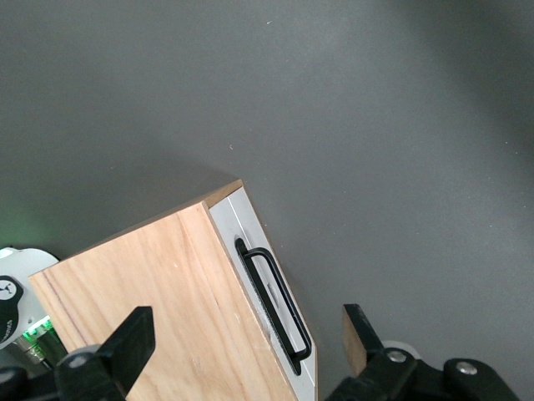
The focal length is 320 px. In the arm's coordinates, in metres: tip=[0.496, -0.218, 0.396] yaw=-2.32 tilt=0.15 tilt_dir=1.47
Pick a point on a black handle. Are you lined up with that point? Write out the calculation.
Black handle: pixel (245, 254)
Where the gripper would land: (291, 197)
Gap right in the picture: about -0.050 m
Gap up in the picture: about -0.045 m
Picture right, in the arm's axes = (cos(yaw), sin(yaw)) = (cos(-2.32), sin(-2.32)) = (-0.681, -0.732)
Picture up, in the arm's axes = (-sin(yaw), cos(yaw)) = (0.732, -0.681)
Move = gap right * picture right + gap up * picture up = -0.050 * (-0.681, -0.732) + (-0.045) * (0.732, -0.681) = (0.001, 0.067) m
New position = tip + move = (0.496, -0.218) + (0.001, 0.067) = (0.497, -0.151) m
Distance to move = sqrt(0.001^2 + 0.067^2) = 0.067 m
Lined up (within 0.02 m)? 0.067 >= 0.02, so no
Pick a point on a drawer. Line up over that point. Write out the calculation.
Drawer: pixel (236, 220)
Where the gripper would land: (291, 197)
Gap right in the picture: about -0.070 m
Gap up in the picture: about -0.012 m
Picture right, in the arm's axes = (cos(yaw), sin(yaw)) = (cos(-2.32), sin(-2.32)) = (-0.681, -0.732)
Picture up, in the arm's axes = (-sin(yaw), cos(yaw)) = (0.732, -0.681)
Move = gap right * picture right + gap up * picture up = -0.070 * (-0.681, -0.732) + (-0.012) * (0.732, -0.681) = (0.039, 0.059) m
New position = tip + move = (0.496, -0.218) + (0.039, 0.059) = (0.535, -0.159) m
Distance to move = sqrt(0.039^2 + 0.059^2) = 0.071 m
Lined up before moving (within 0.02 m)? 0.071 >= 0.02, so no
